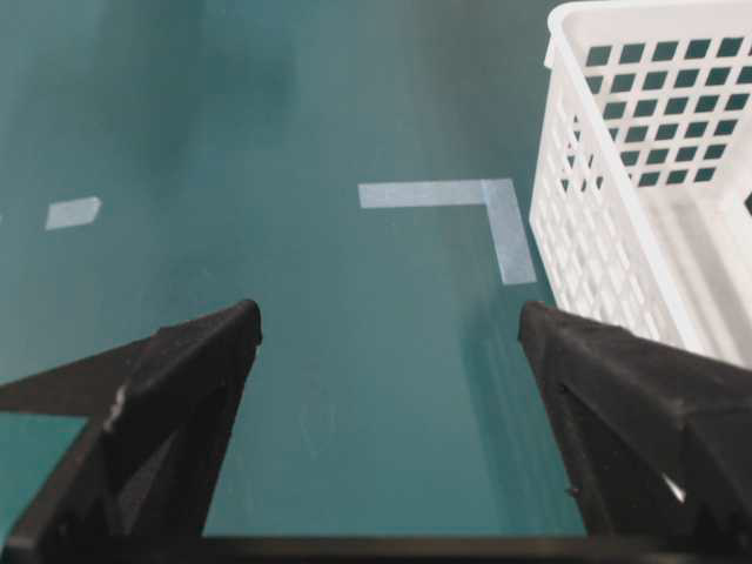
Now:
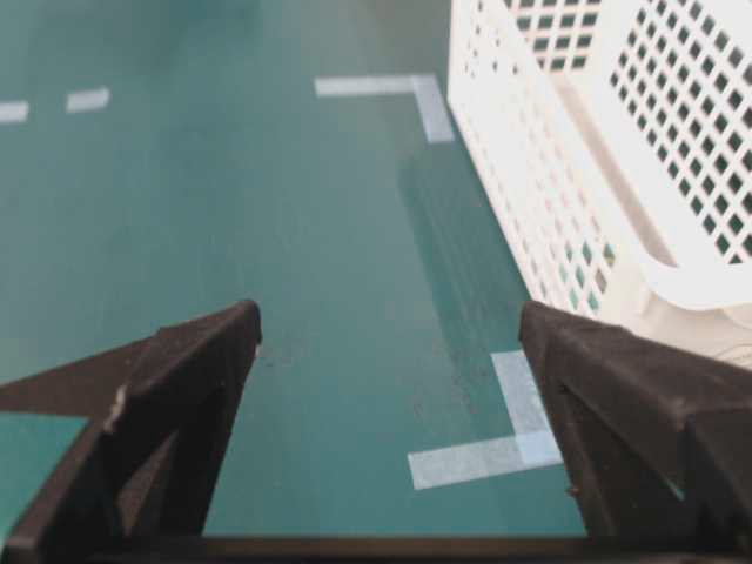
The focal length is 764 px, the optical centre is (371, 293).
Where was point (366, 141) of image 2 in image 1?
[421, 282]
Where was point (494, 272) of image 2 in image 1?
hidden
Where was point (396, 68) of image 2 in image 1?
[463, 167]
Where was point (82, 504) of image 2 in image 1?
on the gripper
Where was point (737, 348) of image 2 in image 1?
out of view
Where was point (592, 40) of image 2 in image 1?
[726, 150]
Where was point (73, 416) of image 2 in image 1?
on the gripper
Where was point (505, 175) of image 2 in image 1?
hidden
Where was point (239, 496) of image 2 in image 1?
out of view
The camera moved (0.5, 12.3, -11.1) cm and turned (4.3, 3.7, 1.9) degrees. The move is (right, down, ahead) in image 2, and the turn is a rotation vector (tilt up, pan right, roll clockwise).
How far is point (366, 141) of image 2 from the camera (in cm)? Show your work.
In image 1: (421, 282)
Lens distortion: small
With the camera's turn undone = (421, 282) rotated by (-4.3, -3.7, -1.9) degrees = (372, 339)
Disparity in y = 339 − 141 = 198 px
Pixels from centre = 339 − 293 = 46 px
Depth = (focal length × move down − pixels from centre × move ahead) / disparity = (764 × 12.3 − 46 × (-11.1)) / 198 = (9397.2 − (-510.6)) / 198 = 9907.8 / 198 = 50.0 cm
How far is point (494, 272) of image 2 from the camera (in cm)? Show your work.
In image 1: hidden, so can't triangulate
Depth ≈ 43.3 cm
